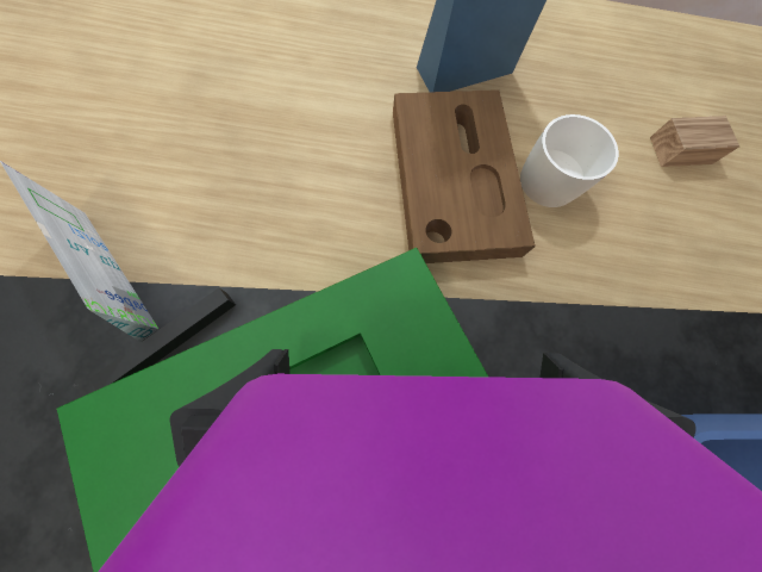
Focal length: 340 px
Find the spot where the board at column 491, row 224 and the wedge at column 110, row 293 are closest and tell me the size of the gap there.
6.1 in
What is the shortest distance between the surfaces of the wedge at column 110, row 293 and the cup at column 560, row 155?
9.7 in
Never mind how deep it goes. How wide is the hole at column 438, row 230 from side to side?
0.6 in
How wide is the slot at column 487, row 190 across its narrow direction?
0.8 in
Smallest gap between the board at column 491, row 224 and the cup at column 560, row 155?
0.3 in
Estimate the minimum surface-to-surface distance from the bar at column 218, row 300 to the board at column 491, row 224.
4.3 in
